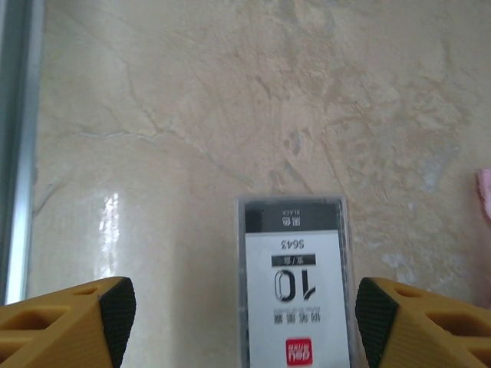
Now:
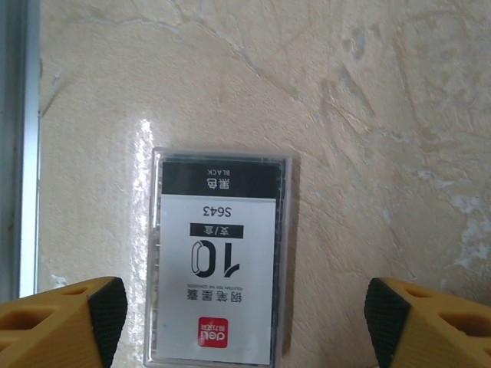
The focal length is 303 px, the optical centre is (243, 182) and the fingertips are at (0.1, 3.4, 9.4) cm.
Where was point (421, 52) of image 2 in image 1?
[341, 146]
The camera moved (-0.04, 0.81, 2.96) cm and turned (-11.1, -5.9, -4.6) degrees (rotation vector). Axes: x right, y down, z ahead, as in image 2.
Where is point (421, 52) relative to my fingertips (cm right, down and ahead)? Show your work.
In image 1: (341, 146)
Lens distortion: small
Without the rotation = (341, 146) rotated by (11.1, 5.9, 4.6) degrees = (387, 92)
Parallax in y = 92 - 52 = 40 px
Pixels from centre = 92 - 182 = -90 px
Depth = (focal length * move down - pixels from centre * move ahead) / parallax = (303 * 0.81 - (-90) * 2.96) / 40 = (245.43 - (-266.4)) / 40 = 511.83 / 40 = 12.8 cm
Right of the camera = (x - centre x) * depth / focal length = (421 - 243) * 12.8 / 303 = 7.5 cm
Down from the camera = (y - centre y) * depth / focal length = (52 - 182) * 12.8 / 303 = -5.5 cm
Offset = (right, down, depth) - fingertips = (7.5, -5.5, 12.8) - (0.1, 3.4, 9.4) = (7.4, -8.9, 3.4) cm
Is that point where the fingertips would close? no
